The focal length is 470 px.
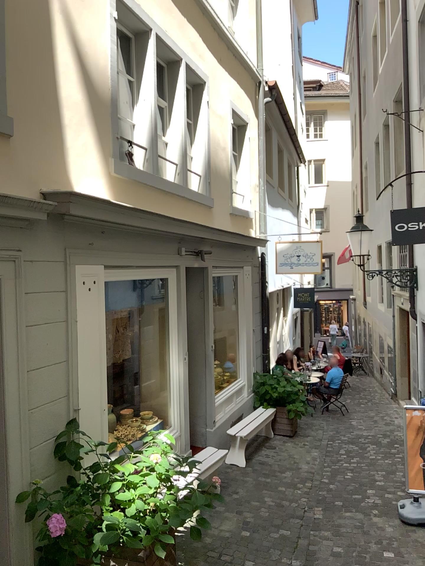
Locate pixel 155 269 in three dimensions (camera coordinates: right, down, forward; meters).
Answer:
(-0.61, -0.12, 4.91)

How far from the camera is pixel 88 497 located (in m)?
3.21

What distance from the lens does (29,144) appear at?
326 cm

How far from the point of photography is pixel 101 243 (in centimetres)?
411

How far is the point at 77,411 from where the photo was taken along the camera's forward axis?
148 inches

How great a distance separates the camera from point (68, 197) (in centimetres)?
341

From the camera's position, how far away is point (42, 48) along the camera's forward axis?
3375 millimetres

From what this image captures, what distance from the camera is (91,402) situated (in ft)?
12.9

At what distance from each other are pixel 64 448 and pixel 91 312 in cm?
109

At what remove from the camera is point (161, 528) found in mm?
3105

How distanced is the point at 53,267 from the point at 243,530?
3061 millimetres

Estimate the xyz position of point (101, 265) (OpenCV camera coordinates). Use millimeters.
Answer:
(-970, -139, 4105)

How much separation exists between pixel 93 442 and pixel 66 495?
45cm

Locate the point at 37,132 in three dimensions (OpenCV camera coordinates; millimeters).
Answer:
(-1240, -1050, 3332)

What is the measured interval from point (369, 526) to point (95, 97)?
186 inches

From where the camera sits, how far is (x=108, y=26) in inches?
166

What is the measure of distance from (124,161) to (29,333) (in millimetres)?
1991
